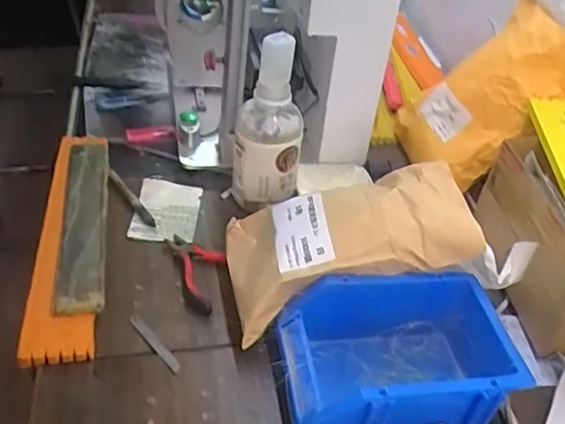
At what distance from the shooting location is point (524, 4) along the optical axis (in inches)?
28.19

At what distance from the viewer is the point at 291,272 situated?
1.663 ft

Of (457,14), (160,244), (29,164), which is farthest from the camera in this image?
(29,164)

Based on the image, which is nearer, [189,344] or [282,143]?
[189,344]

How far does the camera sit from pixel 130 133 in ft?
2.579

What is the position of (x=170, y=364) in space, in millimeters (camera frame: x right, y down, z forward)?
(-99, 134, 514)

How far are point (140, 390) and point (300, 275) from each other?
164 millimetres

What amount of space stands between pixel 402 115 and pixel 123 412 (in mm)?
554

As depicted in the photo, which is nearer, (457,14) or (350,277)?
(350,277)

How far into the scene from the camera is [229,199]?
0.713 m

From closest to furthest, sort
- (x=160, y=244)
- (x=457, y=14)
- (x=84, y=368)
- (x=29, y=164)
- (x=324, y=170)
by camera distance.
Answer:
(x=84, y=368) < (x=160, y=244) < (x=324, y=170) < (x=457, y=14) < (x=29, y=164)

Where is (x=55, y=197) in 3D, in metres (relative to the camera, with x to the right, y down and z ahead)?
(-0.268, -0.018, 0.691)

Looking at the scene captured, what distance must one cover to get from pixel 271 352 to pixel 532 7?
1.676 ft

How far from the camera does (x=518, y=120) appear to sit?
0.684m

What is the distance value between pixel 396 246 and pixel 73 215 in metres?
0.357

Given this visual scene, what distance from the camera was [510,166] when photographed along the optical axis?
60.5cm

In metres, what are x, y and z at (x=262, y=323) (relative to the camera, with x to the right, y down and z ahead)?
(-0.018, 0.099, 0.520)

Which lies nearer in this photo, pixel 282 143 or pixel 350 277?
pixel 350 277

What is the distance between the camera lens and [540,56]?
0.663 metres

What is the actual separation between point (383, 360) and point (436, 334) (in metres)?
0.057

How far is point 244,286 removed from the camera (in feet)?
1.793

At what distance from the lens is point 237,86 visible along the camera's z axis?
76.4 centimetres

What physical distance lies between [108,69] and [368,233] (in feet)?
2.085
